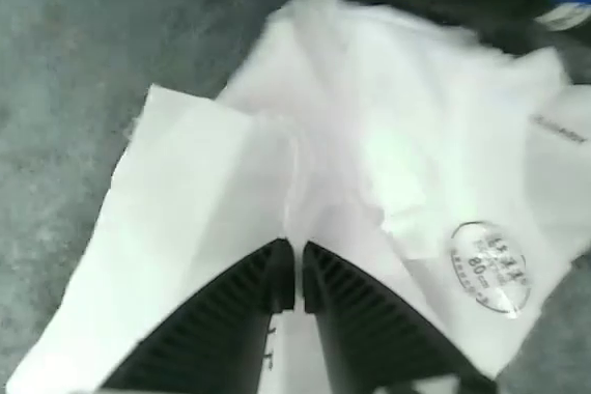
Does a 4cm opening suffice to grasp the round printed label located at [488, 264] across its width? yes
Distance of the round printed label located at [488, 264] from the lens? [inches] 6.0in
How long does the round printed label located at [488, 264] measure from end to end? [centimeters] 3.4cm
